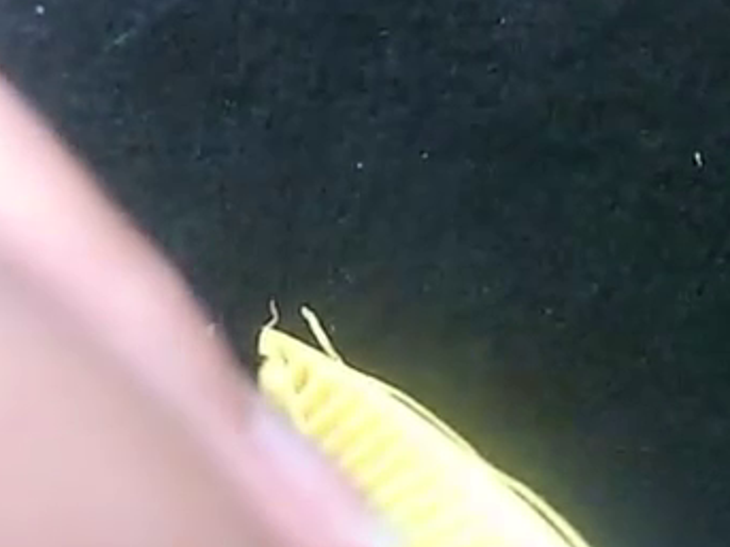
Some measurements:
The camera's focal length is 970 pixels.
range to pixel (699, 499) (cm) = 14.4
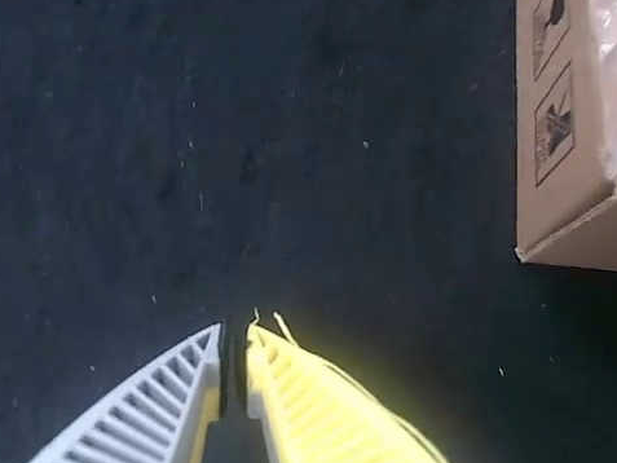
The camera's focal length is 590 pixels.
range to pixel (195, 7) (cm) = 20.3
